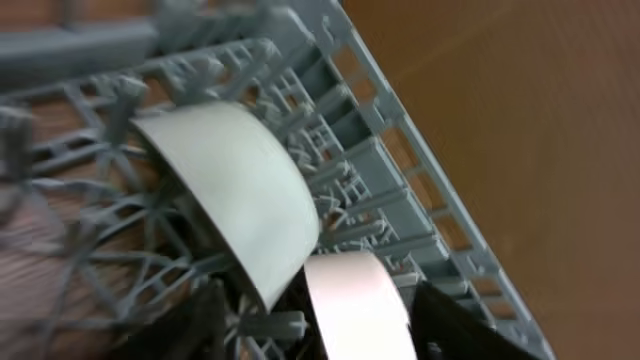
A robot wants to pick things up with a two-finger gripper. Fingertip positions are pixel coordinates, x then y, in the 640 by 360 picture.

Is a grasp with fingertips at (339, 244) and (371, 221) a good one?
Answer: Yes

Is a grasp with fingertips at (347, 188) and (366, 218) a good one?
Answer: No

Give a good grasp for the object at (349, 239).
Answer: [[341, 203], [367, 261]]

